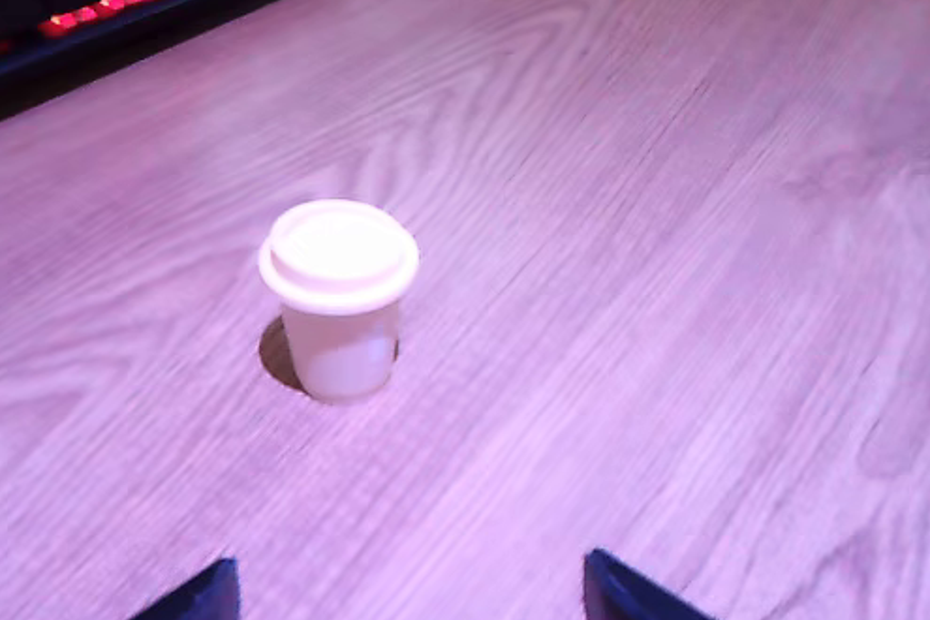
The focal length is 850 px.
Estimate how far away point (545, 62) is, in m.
0.352
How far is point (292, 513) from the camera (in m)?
0.188
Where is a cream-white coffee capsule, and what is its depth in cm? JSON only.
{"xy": [341, 301], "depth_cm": 18.4}
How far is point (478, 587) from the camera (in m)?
0.174
